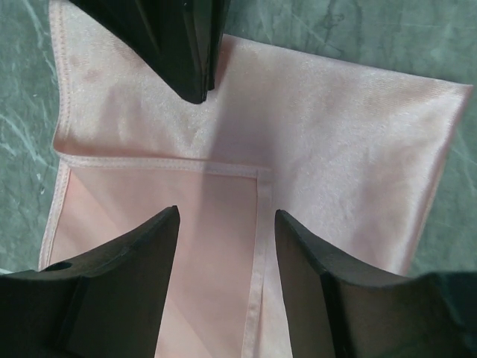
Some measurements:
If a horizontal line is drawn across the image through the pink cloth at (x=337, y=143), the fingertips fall below it.
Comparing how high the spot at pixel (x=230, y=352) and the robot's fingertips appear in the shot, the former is lower.
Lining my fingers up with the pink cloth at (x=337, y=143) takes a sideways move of 7.0 cm to the right.
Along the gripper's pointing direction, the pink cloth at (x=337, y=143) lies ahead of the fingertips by 5.8 cm.
